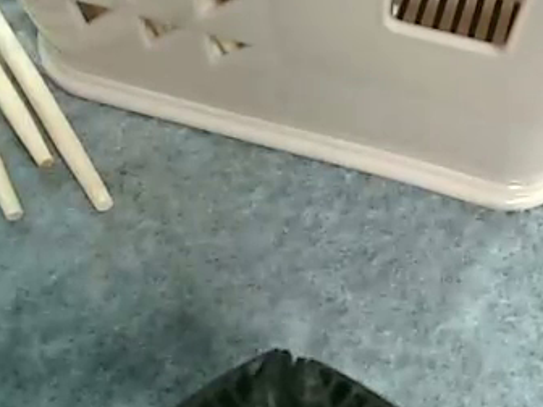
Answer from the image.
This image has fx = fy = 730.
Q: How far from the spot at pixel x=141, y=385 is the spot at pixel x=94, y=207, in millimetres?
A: That's roughly 46 millimetres.
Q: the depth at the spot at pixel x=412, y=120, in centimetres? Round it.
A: 16 centimetres from the camera.
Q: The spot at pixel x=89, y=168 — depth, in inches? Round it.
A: Maybe 7 inches.
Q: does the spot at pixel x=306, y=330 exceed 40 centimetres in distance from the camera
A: no
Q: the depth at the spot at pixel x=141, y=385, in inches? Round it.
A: About 6 inches.
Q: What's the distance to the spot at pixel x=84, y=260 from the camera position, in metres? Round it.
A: Roughly 0.18 metres from the viewpoint.
